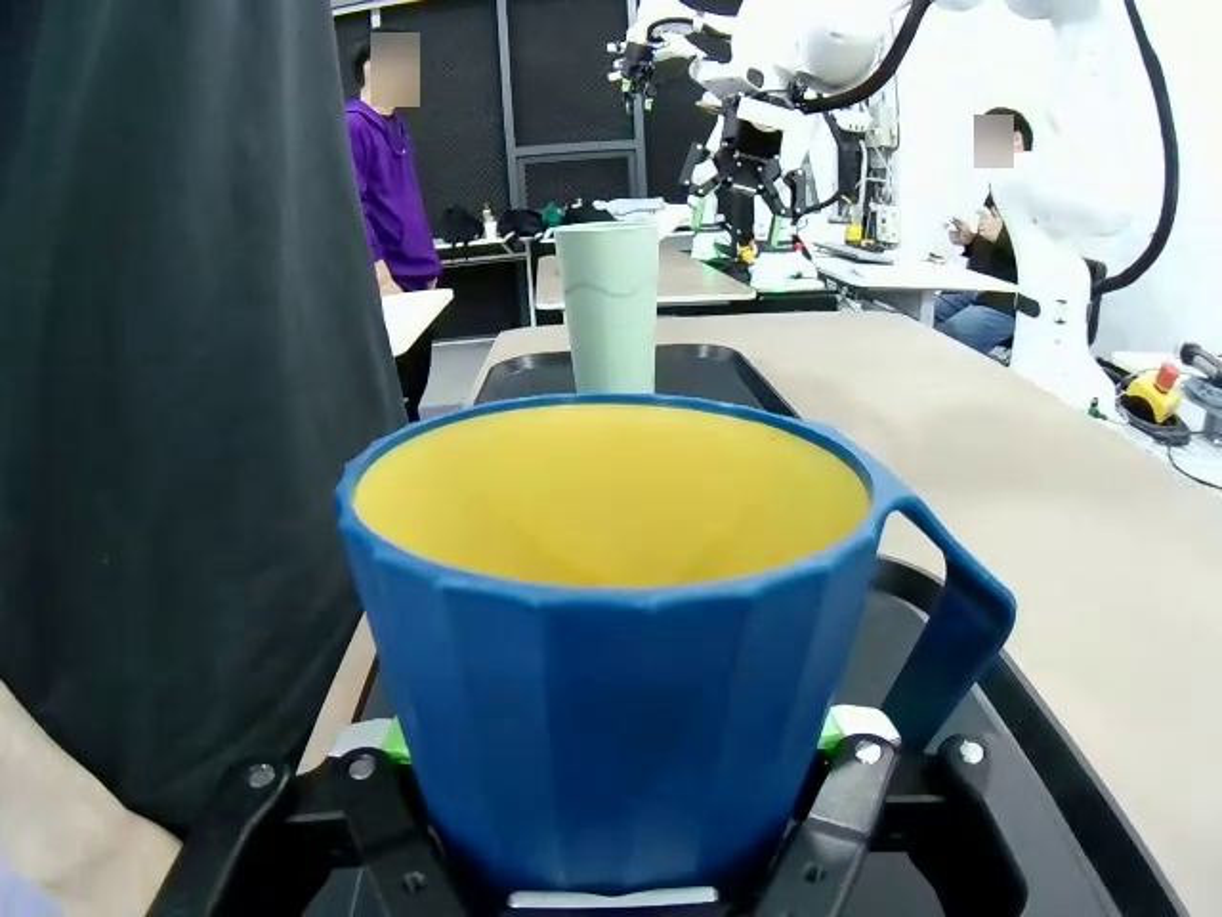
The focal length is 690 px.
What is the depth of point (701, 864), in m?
0.083
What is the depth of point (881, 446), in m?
0.494
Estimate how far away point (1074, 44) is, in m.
0.666
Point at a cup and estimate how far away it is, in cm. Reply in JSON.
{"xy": [608, 258], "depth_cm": 51.8}
